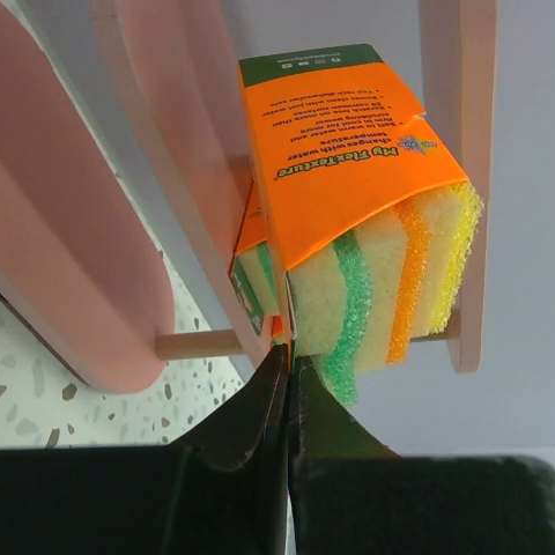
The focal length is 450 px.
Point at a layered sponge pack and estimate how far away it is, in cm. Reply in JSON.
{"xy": [372, 211], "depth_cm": 12.3}
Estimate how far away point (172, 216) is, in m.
0.58
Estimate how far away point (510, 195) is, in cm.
51.5
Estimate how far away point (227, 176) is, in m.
0.32
